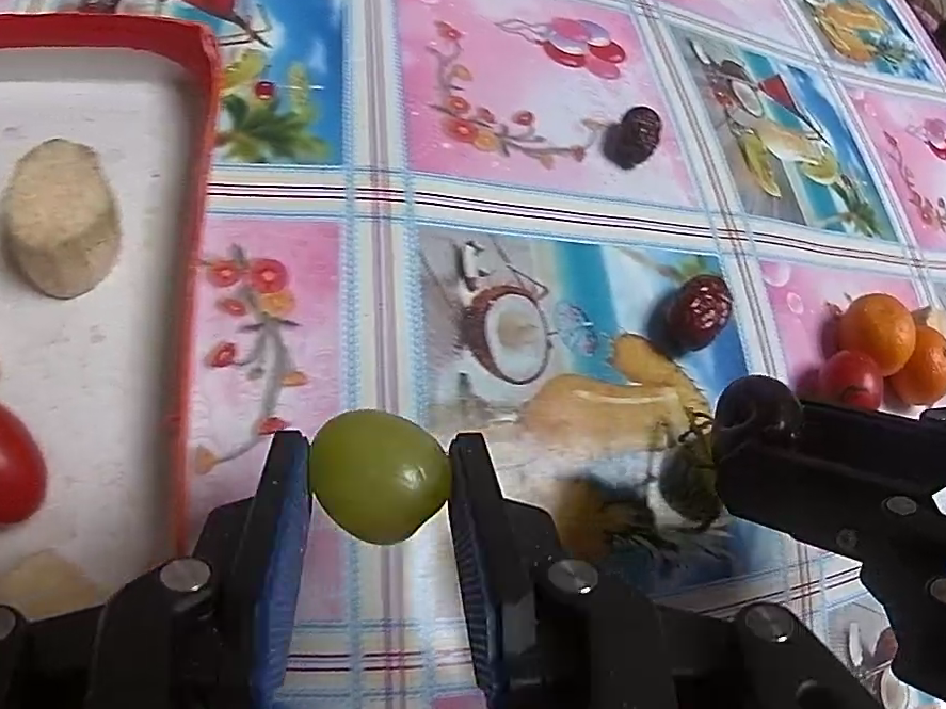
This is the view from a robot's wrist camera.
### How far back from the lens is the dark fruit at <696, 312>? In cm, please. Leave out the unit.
20

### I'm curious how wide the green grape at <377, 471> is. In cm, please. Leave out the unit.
2

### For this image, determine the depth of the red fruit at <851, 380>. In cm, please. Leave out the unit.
19

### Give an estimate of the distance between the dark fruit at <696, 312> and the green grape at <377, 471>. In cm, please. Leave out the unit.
14

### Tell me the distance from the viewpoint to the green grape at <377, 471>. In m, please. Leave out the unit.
0.11

